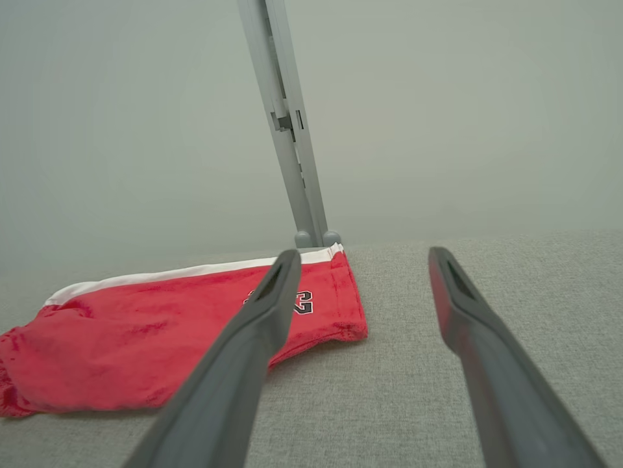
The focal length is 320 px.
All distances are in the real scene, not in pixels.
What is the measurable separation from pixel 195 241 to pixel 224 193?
16.4 centimetres

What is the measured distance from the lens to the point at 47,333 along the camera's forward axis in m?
0.26

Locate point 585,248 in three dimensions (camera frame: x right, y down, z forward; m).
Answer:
(0.283, 0.015, 0.295)

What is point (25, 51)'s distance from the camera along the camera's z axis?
698 millimetres

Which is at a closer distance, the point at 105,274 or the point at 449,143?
the point at 105,274

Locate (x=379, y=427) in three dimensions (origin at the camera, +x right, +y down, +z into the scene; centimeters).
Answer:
(4.1, 11.5, 18.7)

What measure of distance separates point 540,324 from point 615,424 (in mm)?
80

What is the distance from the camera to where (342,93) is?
1.876ft

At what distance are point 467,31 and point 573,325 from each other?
1.554ft

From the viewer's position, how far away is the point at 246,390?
6.8 centimetres

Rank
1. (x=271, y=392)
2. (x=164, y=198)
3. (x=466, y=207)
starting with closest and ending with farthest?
(x=271, y=392) → (x=466, y=207) → (x=164, y=198)

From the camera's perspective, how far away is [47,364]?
0.25 meters

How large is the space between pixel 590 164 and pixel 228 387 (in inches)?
27.72

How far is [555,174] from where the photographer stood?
53.7 cm

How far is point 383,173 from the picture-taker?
62.0cm

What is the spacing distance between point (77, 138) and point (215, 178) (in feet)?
1.06

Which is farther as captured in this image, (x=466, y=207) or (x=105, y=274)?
(x=466, y=207)

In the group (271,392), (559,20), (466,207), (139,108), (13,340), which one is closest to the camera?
(271,392)

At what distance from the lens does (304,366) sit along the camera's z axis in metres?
0.24

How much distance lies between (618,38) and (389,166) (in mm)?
411

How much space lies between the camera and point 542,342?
0.21 meters

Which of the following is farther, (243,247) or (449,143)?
(243,247)

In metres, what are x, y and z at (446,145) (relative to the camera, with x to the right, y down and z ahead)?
(0.249, -0.162, 0.564)
